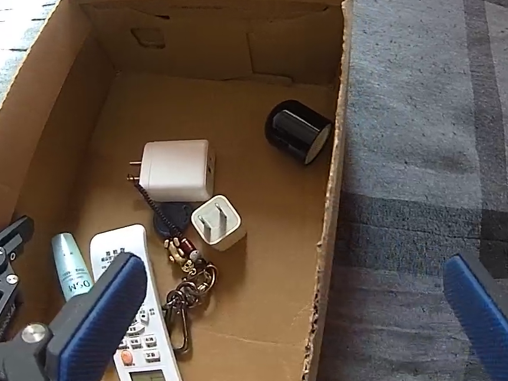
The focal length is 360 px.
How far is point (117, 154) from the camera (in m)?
0.280
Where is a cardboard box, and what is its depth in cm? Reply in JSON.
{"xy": [158, 56], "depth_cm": 28.9}
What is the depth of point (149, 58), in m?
0.292
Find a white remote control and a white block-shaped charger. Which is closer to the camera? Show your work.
White remote control: at (145, 360), depth ≈ 19.8 cm
White block-shaped charger: at (217, 222), depth ≈ 22.7 cm
Compare the depths: 19.8 < 22.7
Closer: white remote control
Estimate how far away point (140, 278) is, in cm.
10.6
